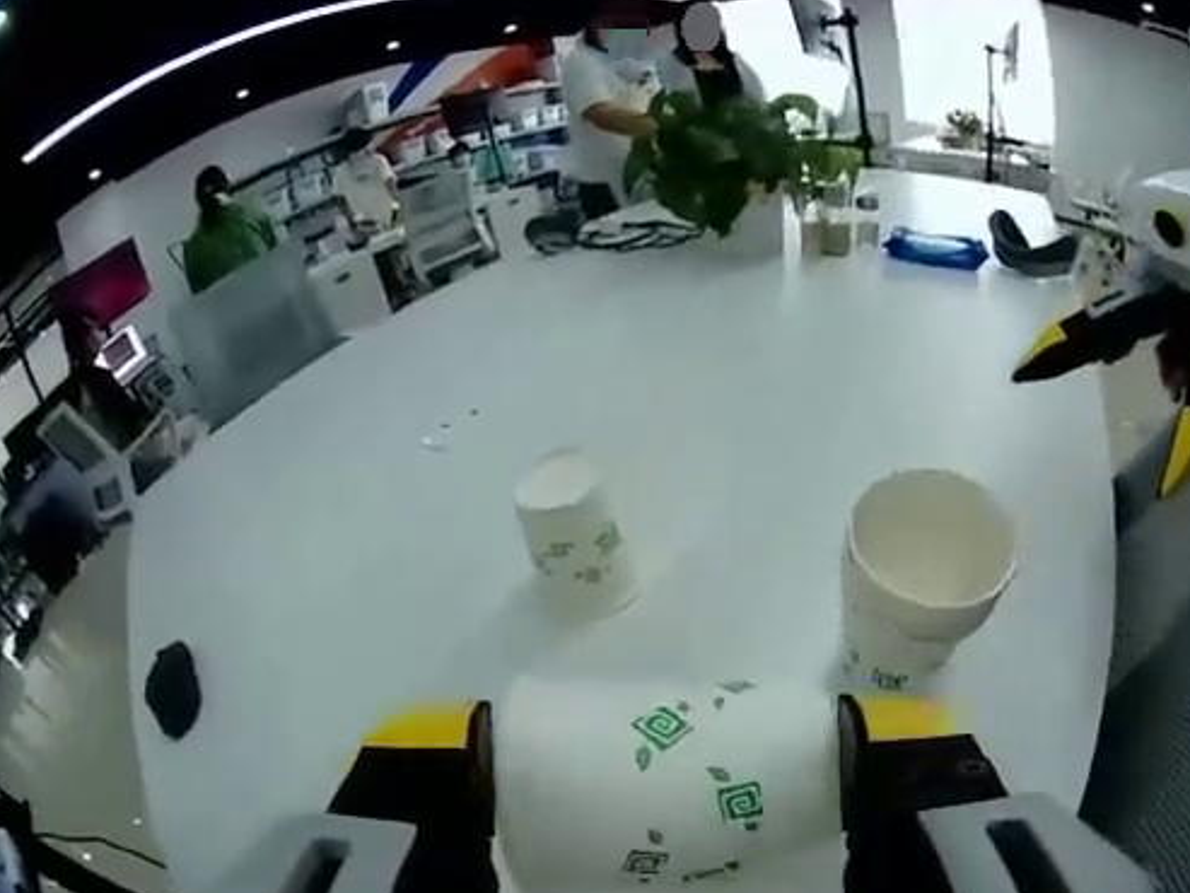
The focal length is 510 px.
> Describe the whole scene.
A gripper with yellow and black jaws holds a paper cup above a large white table, where two more paper cups stand and a small dark object lies to the left. A leafy green plant, a blue package and other items sit at the far end, and part of another robot is at the right. People, shelves and screens fill the bright room behind.
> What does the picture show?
A robot gripper holds a patterned paper cup over a white table with other paper cups on it.
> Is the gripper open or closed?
The gripper is partly open, with its jaws held around a paper cup.
> The green-patterned paper cup near 667,790 — depth? Tell me briefly.
It's 9.1 cm away.
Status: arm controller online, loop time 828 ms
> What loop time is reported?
The reported loop time is 828 ms.
